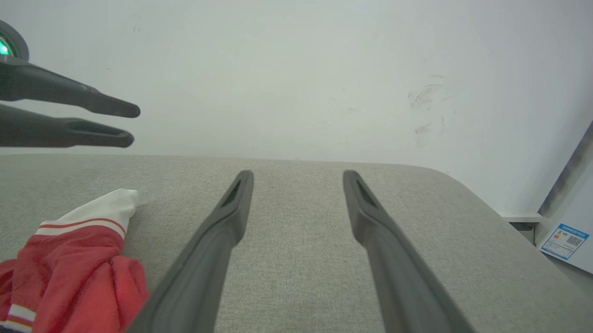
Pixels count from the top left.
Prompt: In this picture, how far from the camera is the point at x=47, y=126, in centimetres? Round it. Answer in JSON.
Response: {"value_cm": 12}

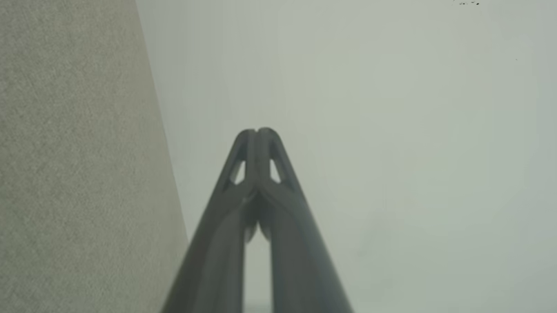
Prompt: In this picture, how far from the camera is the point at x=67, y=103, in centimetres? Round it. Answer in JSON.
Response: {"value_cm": 21}

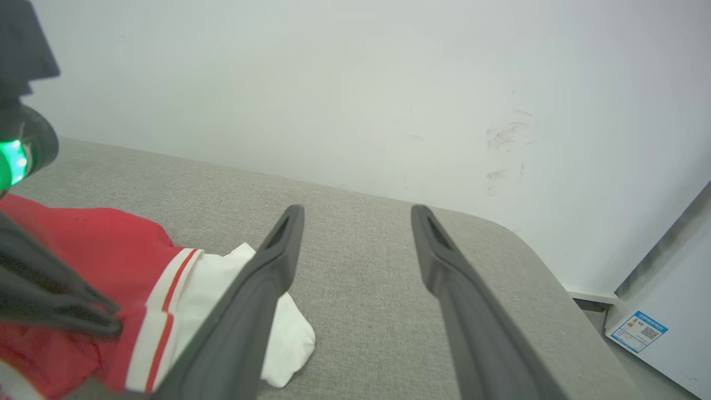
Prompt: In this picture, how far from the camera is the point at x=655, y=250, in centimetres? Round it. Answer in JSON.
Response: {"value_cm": 69}

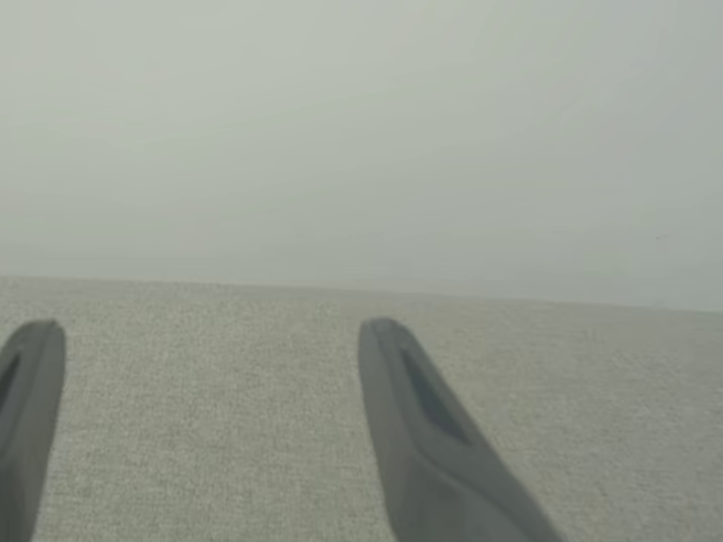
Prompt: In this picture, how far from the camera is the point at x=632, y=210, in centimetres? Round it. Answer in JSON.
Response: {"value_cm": 70}

